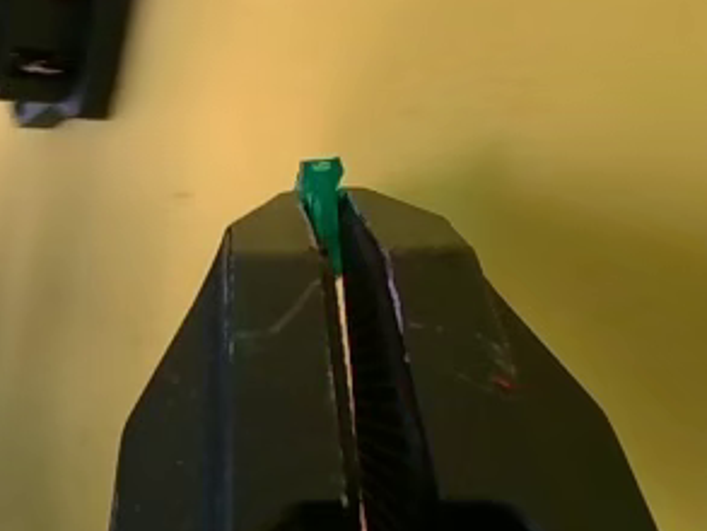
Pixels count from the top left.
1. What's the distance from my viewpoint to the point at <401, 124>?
4.2 inches
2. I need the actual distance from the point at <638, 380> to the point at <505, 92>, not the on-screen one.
1.2 inches
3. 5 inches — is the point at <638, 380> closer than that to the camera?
yes
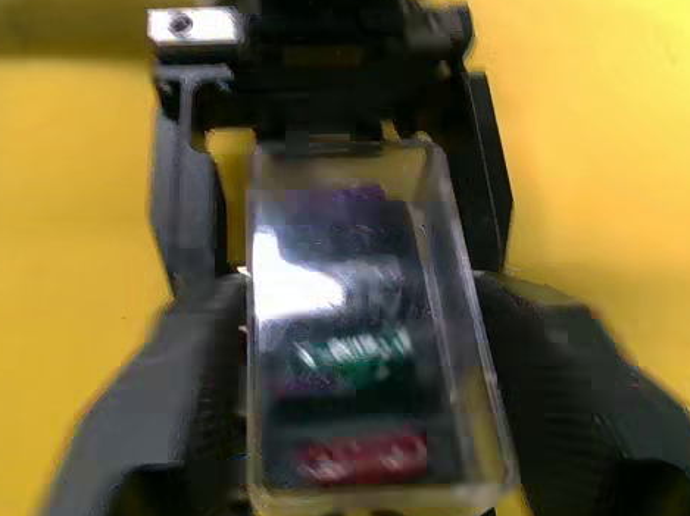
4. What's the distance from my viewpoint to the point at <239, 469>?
3.3 inches
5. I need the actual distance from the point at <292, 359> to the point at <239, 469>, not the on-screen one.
0.7 inches
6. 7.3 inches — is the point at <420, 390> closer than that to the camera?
yes
